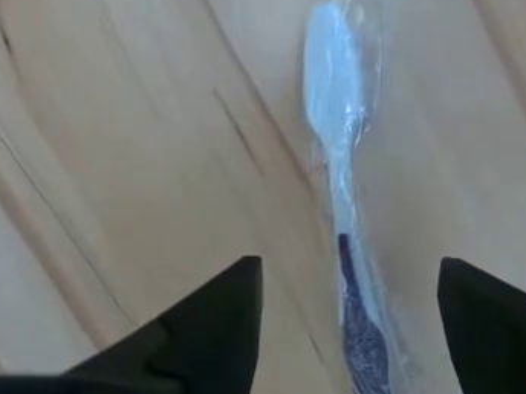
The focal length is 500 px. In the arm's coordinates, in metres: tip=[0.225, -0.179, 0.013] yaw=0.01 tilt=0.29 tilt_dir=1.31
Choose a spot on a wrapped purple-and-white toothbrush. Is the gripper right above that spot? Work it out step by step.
Wrapped purple-and-white toothbrush: pixel (347, 222)
Where the gripper would land: (337, 253)
Offset right in the picture ≈ 0.003 m
Offset up in the picture ≈ 0.009 m
Picture right, in the arm's axes = (cos(yaw), sin(yaw)) = (cos(0.01), sin(0.01)) = (1.000, 0.010)
Picture up, in the arm's axes = (-sin(yaw), cos(yaw)) = (-0.010, 1.000)
Move = offset right × picture right + offset up × picture up = 0.003 × (1.000, 0.010) + 0.009 × (-0.010, 1.000) = (0.003, 0.009) m
Goal = tip + move = (0.225, -0.179) + (0.003, 0.009) = (0.228, -0.170) m
Length of the move = √(0.003² + 0.009²) = 0.009 m
Lined up (within 0.02 m)? 0.009 < 0.02, so yes
